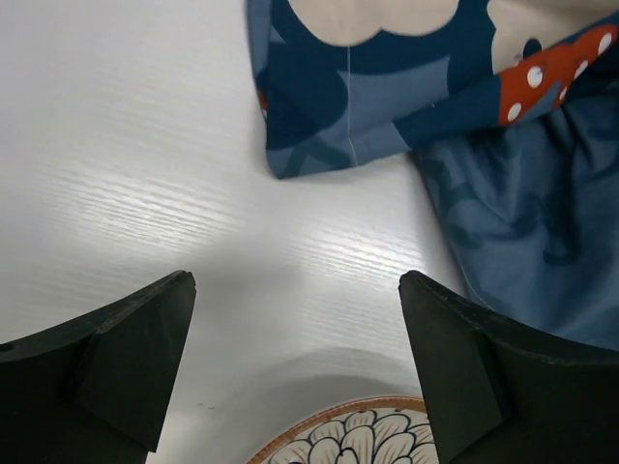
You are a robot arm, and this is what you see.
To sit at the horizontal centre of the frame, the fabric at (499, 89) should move left.
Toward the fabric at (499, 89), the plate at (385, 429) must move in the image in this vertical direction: up.
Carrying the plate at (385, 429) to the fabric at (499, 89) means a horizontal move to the right in the frame.
